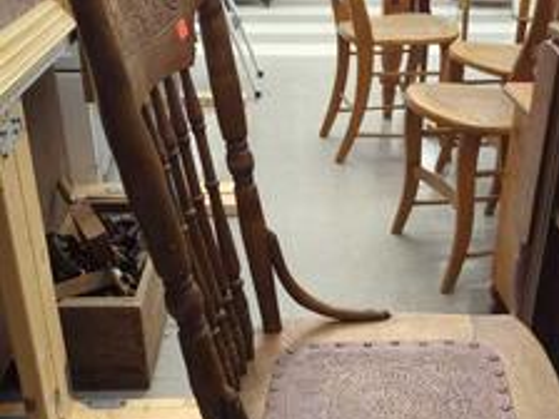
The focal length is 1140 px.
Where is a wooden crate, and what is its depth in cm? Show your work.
Pixel: (116, 332)
Opposite edges: (96, 387), (121, 205)
Apparent size = sqrt((121 - 96)^2 + (387 - 205)^2) = 184 px
Actual size: about 30.9 cm
Distance = focal length * actual size / apparent size = 1140 * 30.9 / 184 = 191.4 cm
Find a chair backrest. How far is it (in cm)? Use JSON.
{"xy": [165, 110], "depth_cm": 112.8}
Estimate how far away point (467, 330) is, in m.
1.366
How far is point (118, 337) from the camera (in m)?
1.914
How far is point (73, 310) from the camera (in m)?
1.859
